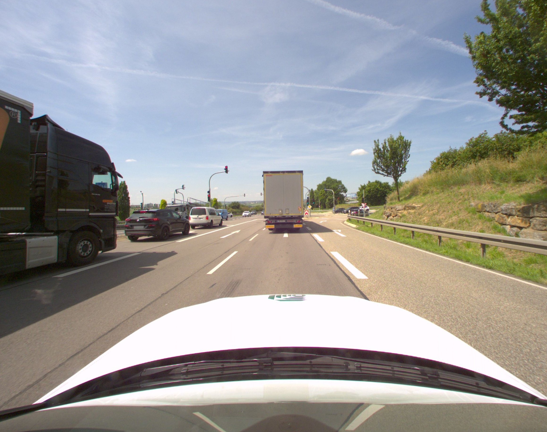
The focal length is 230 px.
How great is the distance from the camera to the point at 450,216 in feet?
36.9

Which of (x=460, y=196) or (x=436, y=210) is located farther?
(x=436, y=210)

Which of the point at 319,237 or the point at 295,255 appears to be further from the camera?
the point at 319,237

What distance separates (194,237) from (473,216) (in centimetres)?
1425

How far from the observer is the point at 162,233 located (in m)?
12.1

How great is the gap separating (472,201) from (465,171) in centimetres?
387

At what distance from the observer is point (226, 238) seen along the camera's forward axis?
13.1m

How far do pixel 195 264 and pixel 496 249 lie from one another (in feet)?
31.8

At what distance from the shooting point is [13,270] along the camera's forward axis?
5.16 meters

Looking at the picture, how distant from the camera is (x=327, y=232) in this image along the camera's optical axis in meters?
14.7

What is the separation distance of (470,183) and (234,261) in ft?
46.3

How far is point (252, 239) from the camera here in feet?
40.4

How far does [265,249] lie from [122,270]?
4633 mm

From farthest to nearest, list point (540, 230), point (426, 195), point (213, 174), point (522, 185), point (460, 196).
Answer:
point (213, 174), point (426, 195), point (460, 196), point (522, 185), point (540, 230)

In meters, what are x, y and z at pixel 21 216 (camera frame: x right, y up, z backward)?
(-5.46, 0.00, -5.25)

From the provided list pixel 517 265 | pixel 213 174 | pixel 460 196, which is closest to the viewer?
pixel 517 265

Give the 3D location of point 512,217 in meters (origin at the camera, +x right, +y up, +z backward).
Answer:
(8.35, -0.04, -7.63)

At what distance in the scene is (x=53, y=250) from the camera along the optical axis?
5.99 metres

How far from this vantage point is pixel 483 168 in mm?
11997

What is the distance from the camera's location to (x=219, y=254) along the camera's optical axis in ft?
27.0

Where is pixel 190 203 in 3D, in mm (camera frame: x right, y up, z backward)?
(-12435, 1919, -35421)

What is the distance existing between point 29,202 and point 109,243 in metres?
2.89

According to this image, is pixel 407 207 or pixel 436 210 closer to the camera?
pixel 436 210
